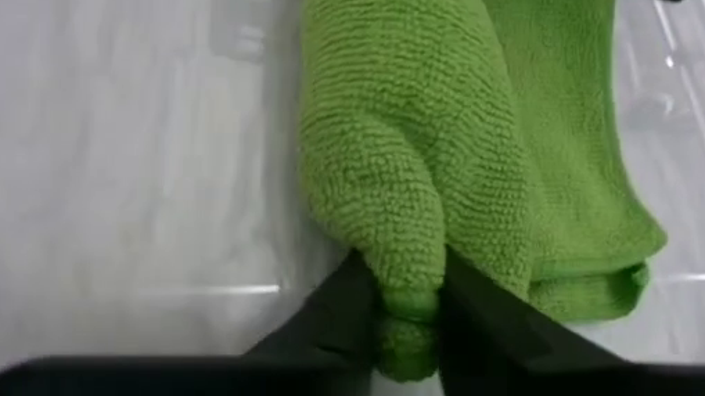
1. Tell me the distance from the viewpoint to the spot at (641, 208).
15.7 cm or so.
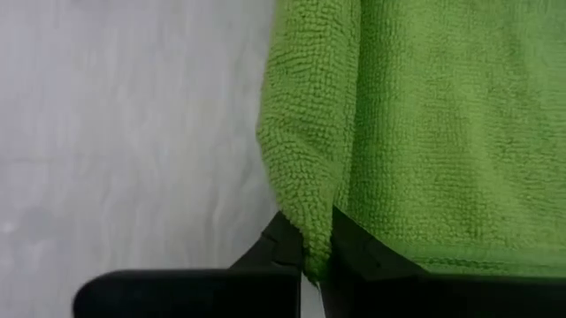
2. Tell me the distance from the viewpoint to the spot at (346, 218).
8.6 cm or so.
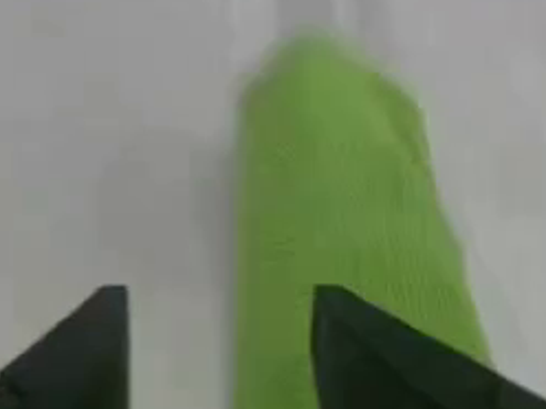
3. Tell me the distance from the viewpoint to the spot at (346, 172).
16.8 cm or so.
